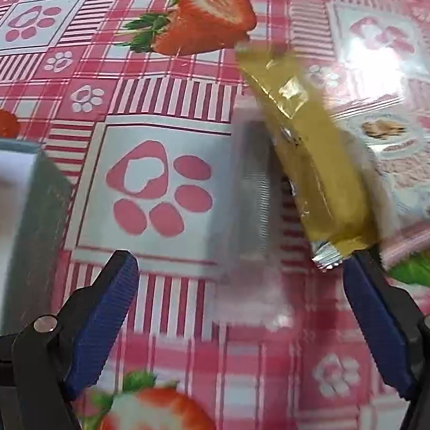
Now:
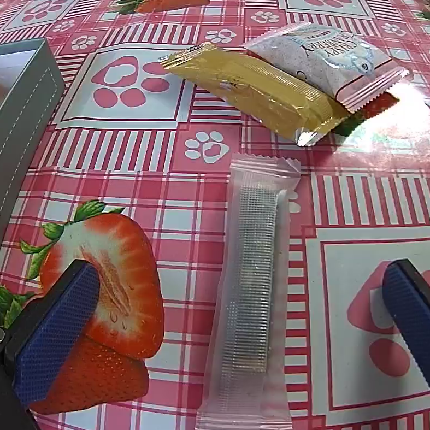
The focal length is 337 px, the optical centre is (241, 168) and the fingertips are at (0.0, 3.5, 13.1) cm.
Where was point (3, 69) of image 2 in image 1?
out of view
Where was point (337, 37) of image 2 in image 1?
[418, 155]
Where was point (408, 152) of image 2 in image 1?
out of view
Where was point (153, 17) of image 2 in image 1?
[178, 65]
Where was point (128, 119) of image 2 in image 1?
[165, 258]
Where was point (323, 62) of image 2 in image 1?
[388, 198]
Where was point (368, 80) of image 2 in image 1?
out of view
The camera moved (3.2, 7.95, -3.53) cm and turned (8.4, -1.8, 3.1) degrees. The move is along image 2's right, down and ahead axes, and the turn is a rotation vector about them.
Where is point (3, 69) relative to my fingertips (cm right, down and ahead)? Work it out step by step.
In image 1: out of view, so can't triangulate
Depth by eye ~ 15.4 cm
Right of the camera ~ -13.9 cm
Down from the camera ~ -5.8 cm
From the fingertips = (right, down, depth) - fingertips = (-13.9, -5.8, 15.4) - (0.0, 3.5, 13.1) = (-13.9, -9.3, 2.3) cm
Between the fingers? no
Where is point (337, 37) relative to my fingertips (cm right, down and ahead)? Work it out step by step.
In image 1: (418, 155)
Lens distortion: significant, but it mostly cancels in the depth
Without the rotation = (418, 155) rotated by (-8.4, 1.8, -3.1) degrees = (433, 195)
Shift in y = 195 - 37 = 158 px
Pixels from centre = 195 - 168 = 27 px
Depth = (focal length * move down - pixels from centre * move ahead) / shift = (337 * 7.95 - 27 * (-3.53)) / 158 = (2679.15 - (-95.31)) / 158 = 2774.46 / 158 = 17.6 cm
Right of the camera ~ 5.5 cm
Down from the camera ~ -7.4 cm
From the fingertips = (right, down, depth) - fingertips = (5.5, -7.4, 17.6) - (0.0, 3.5, 13.1) = (5.5, -10.9, 4.5) cm
Between the fingers? no
